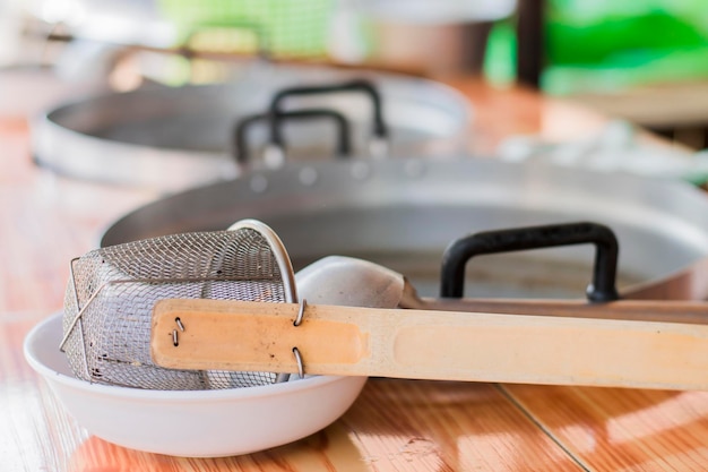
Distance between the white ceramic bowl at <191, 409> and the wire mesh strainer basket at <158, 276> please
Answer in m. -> roughly 0.072 m
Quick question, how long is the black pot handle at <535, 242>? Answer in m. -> roughly 0.107 m
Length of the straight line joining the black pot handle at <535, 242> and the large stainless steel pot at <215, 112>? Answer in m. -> roughly 0.983 m
